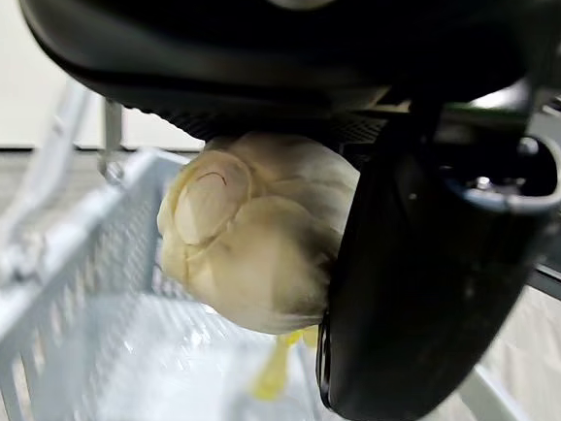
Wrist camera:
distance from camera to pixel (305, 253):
2.8 in.
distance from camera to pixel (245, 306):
2.9 in.
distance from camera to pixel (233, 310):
3.0 in.
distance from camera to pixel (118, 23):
1.8 in.
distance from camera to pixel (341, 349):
2.7 in.
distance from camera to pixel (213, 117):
2.9 in.
